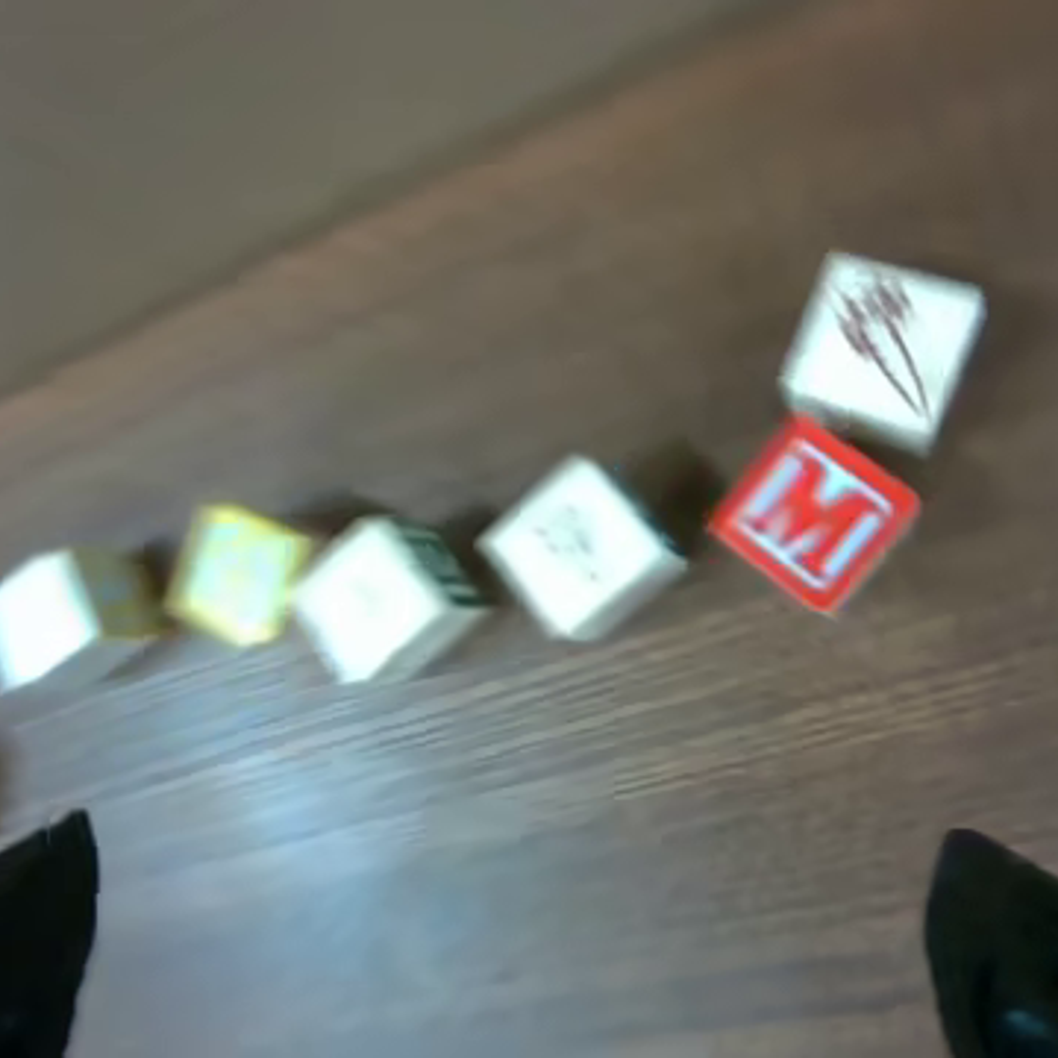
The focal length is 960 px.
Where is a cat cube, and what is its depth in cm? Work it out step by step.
Position in the image: (386, 601)
Edges: (318, 647), (448, 550)
Size in the image = √((448 - 318)² + (647 - 550)²) = 162 px
True size ≈ 3.9 cm
Distance = focal length × true size / size in the image = 960 × 3.9 / 162 = 23.1 cm
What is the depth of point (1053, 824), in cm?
19.9
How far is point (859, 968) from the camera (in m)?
0.209
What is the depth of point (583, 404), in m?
0.240
